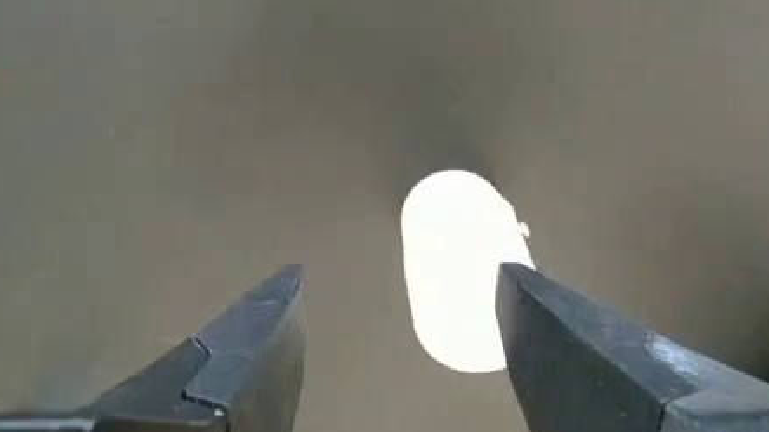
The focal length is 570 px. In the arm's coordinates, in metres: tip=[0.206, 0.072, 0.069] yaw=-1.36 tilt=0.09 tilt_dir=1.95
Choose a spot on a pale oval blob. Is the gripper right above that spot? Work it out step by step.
Pale oval blob: at (462, 233)
Where the gripper would land: (419, 173)
Error right in the picture ≈ 0.014 m
Error up in the picture ≈ -0.016 m
Picture right, in the arm's axes = (cos(yaw), sin(yaw)) = (cos(-1.36), sin(-1.36)) = (0.209, -0.978)
Picture up, in the arm's axes = (-sin(yaw), cos(yaw)) = (0.978, 0.209)
Move = error right × picture right + error up × picture up = 0.014 × (0.209, -0.978) + (-0.016) × (0.978, 0.209) = (-0.013, -0.017) m
Goal = tip + move = (0.206, 0.072) + (-0.013, -0.017) = (0.193, 0.055) m
Length of the move = √((-0.013)² + (-0.017)²) = 0.021 m
Lined up (within 0.02 m)? 0.021 ≥ 0.02, so no
